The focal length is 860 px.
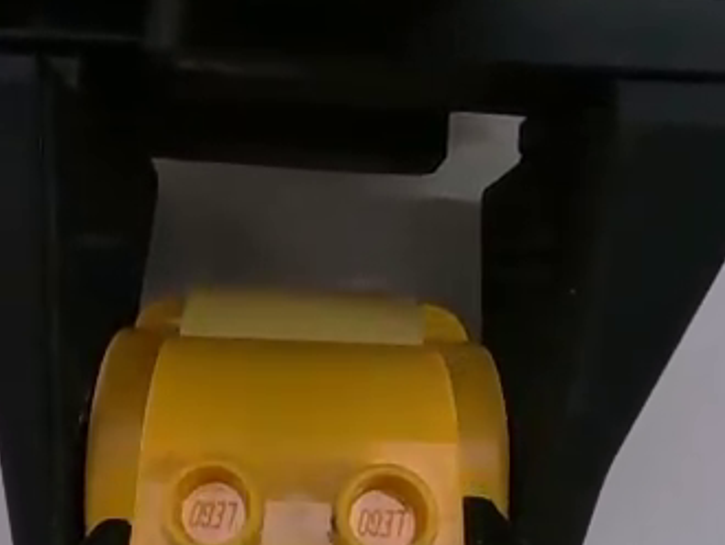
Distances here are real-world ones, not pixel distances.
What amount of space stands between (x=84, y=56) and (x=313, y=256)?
0.072 m

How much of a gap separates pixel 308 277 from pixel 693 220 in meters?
0.077

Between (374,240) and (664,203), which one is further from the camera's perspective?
(374,240)

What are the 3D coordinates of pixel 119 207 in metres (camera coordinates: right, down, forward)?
(-0.033, -0.009, 0.115)

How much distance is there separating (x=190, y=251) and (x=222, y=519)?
0.080 meters

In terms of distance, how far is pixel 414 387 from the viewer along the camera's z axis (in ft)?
0.298

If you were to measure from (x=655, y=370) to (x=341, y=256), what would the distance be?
0.231 feet

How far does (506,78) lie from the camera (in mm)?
89

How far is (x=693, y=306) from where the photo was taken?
95 millimetres

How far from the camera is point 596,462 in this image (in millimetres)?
101

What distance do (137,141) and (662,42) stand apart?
7.0 centimetres

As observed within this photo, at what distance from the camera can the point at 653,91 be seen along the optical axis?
0.289 feet

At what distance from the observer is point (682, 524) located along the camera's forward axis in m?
0.143

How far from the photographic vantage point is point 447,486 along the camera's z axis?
0.085m

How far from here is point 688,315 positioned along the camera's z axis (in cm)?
9.6

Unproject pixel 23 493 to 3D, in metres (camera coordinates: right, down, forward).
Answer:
(-0.040, 0.026, 0.098)

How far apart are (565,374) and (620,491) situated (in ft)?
0.184

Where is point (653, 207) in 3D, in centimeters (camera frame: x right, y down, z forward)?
(2.9, -0.7, 9.0)

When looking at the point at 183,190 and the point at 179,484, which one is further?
the point at 183,190

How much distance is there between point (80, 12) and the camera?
0.087 metres
